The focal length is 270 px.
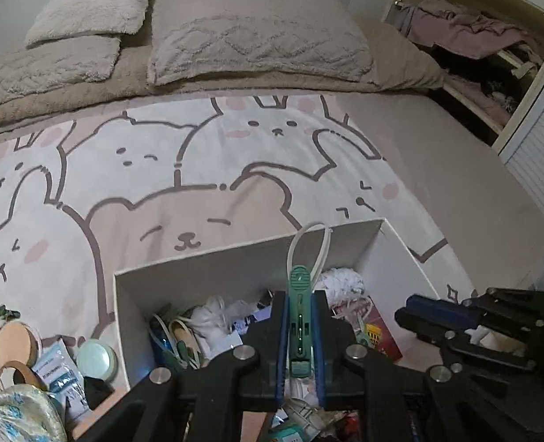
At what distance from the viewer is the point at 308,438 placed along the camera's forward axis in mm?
184

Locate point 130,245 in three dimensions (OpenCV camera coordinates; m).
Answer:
(-0.189, 0.031, 0.326)

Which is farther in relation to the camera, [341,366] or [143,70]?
[143,70]

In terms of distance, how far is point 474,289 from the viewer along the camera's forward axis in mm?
358

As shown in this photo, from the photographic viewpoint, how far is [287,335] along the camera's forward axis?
0.315 ft

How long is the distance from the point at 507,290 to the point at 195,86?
28.50 inches

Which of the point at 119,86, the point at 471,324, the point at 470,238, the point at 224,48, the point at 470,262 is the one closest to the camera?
the point at 471,324

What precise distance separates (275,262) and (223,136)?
0.334m

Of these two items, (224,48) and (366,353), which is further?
(224,48)

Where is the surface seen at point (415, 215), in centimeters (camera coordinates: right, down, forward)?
(25.8, -1.1, 44.2)

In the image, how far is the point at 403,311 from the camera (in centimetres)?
17.3

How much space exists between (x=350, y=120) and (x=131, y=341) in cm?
60.7

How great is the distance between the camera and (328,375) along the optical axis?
0.229 ft

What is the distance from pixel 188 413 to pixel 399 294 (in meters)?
0.255

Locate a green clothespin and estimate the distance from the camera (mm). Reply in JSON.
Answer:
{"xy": [298, 316], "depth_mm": 110}

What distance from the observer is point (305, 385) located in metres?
0.228

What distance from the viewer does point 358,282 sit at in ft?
1.024

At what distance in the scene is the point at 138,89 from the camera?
0.566 metres
